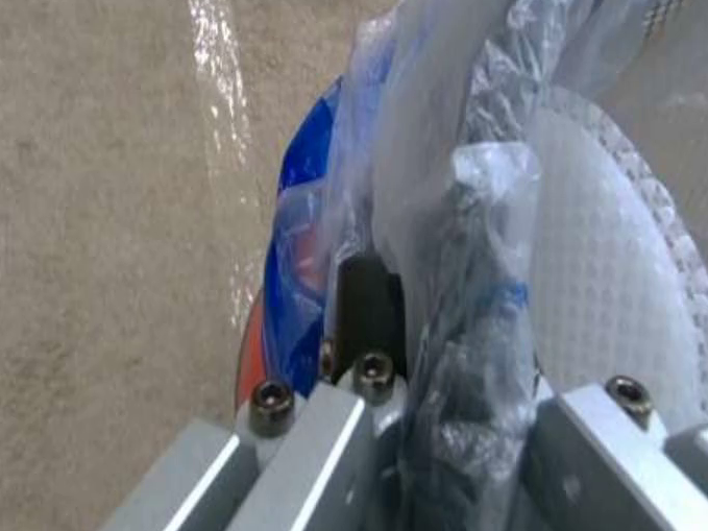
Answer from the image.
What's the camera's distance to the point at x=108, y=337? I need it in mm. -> Close to 384 mm.
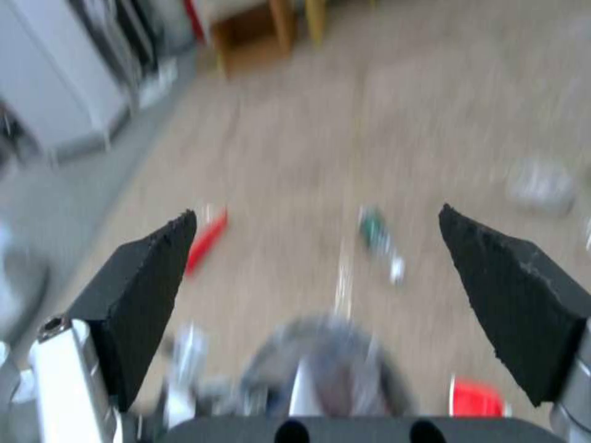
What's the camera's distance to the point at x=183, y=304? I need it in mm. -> Close to 970 mm.
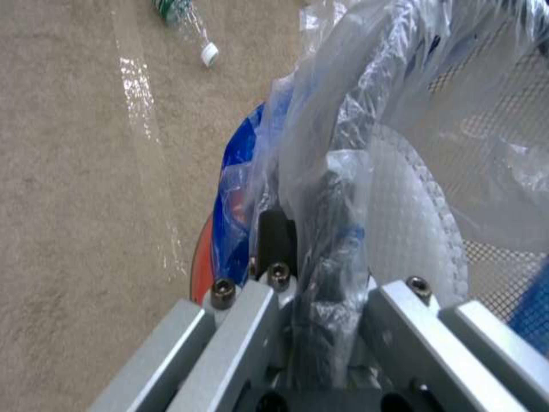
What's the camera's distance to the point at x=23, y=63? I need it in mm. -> Close to 408 mm.
